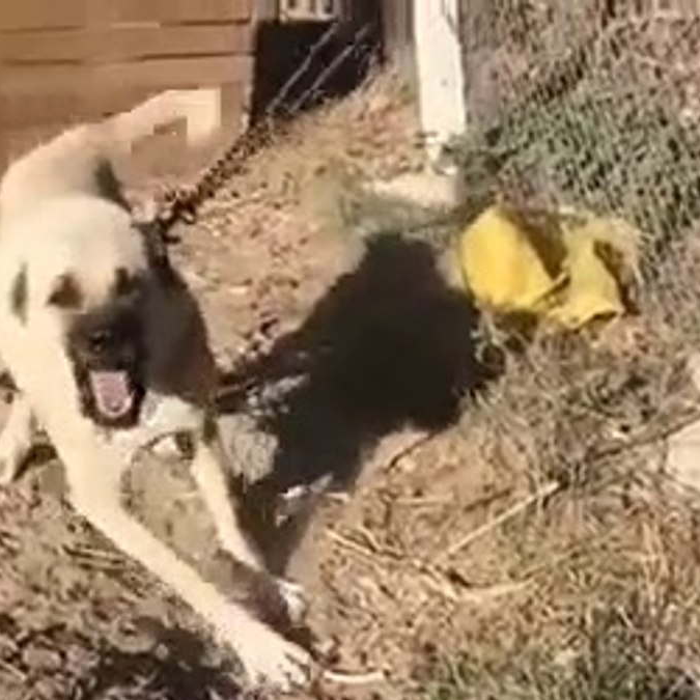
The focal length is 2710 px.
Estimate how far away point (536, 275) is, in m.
5.043
